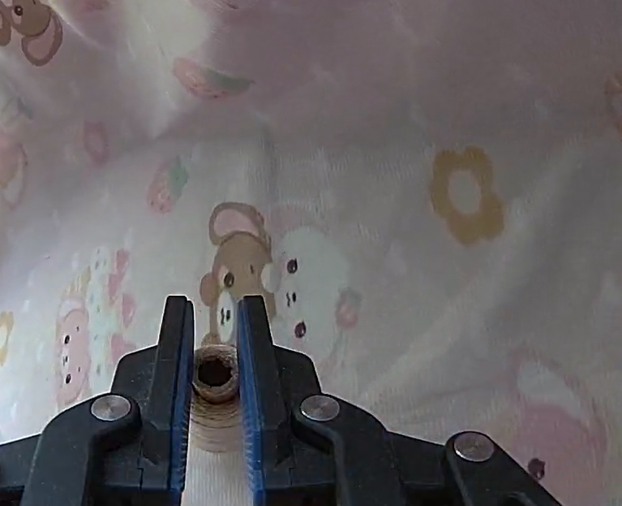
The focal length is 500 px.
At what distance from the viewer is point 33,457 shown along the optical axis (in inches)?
2.37

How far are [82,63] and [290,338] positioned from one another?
0.612 ft

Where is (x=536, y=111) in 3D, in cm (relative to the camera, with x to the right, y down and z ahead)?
(7.8, -4.4, 15.2)

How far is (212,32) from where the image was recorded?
153mm

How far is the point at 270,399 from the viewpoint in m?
0.084

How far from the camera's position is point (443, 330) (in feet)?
0.490

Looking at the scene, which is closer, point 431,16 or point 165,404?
point 165,404

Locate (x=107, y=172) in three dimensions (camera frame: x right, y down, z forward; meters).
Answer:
(-0.114, -0.044, 0.260)

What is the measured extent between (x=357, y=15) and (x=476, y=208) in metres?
0.072

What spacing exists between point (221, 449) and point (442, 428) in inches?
3.05

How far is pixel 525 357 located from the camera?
0.134 m

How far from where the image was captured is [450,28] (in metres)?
0.135

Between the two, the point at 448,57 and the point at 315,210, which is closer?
the point at 448,57

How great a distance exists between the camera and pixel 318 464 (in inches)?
2.90

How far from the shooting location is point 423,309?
0.509 feet

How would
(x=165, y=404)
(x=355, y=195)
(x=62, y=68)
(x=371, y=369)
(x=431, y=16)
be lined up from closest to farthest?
(x=165, y=404)
(x=431, y=16)
(x=371, y=369)
(x=355, y=195)
(x=62, y=68)

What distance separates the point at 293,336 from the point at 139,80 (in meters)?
0.144

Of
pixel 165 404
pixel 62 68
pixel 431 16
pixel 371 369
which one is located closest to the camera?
pixel 165 404

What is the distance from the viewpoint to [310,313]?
17.4 centimetres

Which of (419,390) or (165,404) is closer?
(165,404)

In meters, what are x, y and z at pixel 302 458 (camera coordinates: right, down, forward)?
(0.000, 0.033, 0.075)

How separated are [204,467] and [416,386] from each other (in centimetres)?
8.2

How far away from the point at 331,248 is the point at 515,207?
0.066m
